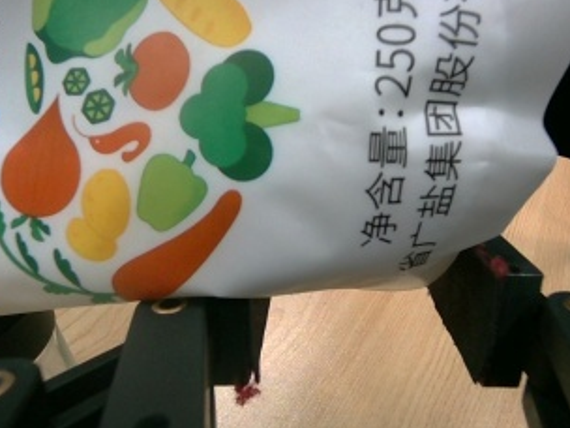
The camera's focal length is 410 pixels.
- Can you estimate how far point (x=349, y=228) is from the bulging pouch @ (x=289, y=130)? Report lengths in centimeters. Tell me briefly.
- I'd say 1.7 cm.
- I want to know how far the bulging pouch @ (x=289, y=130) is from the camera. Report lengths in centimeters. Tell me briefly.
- Roughly 5.8 cm from the viewpoint.
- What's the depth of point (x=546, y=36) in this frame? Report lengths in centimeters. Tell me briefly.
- I'd say 5.4 cm.
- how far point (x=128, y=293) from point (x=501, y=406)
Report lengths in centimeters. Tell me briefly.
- Somewhere around 16.0 cm.
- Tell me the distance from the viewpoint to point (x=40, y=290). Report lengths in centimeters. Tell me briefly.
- The depth is 6.9 cm.
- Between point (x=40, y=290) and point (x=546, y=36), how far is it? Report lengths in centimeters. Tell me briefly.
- About 8.7 cm apart.
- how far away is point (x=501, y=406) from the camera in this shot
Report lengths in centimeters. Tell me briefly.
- It's roughly 16.0 cm from the lens.
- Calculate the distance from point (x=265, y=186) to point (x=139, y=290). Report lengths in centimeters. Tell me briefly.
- 2.8 cm
